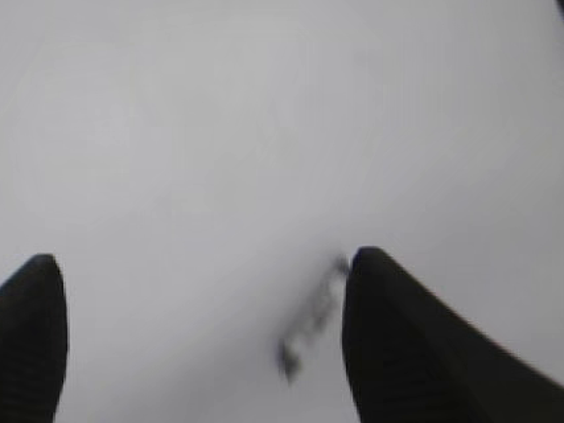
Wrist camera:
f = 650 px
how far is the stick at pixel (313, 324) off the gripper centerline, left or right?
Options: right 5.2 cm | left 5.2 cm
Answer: right 5.2 cm
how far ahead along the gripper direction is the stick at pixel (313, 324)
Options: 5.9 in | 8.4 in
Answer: 5.9 in
